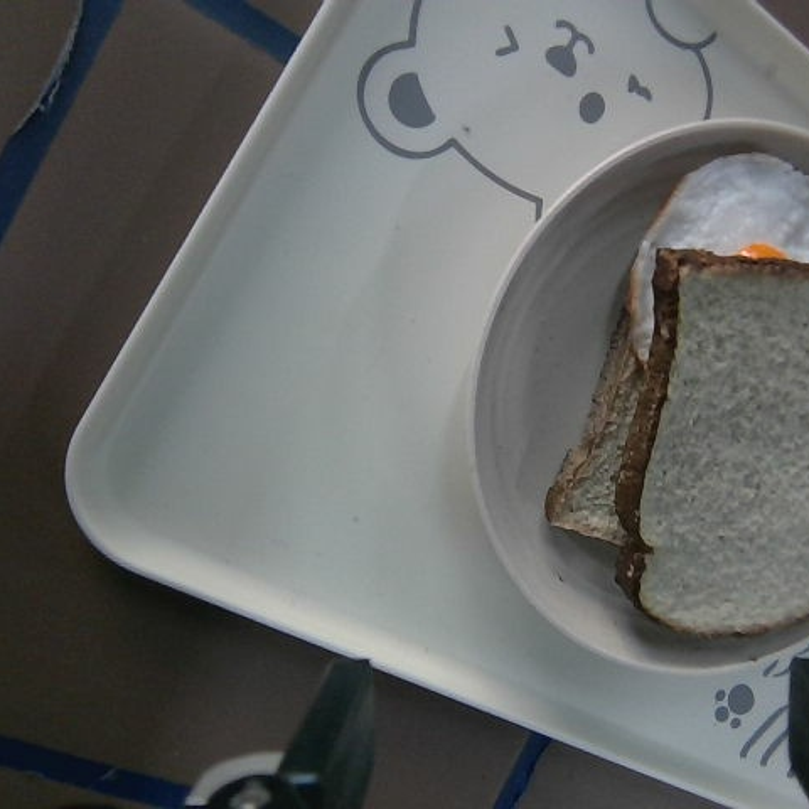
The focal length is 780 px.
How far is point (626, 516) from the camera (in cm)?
25.8
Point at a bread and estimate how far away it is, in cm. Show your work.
Pixel: (776, 403)
Edges: (737, 634), (805, 264)
Size in the image = √((805 - 737)² + (634 - 264)²) = 376 px
Real size ≈ 12.9 cm
Depth = focal length × real size / size in the image = 780 × 12.9 / 376 = 26.8 cm
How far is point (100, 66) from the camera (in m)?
0.240
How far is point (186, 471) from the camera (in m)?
0.258
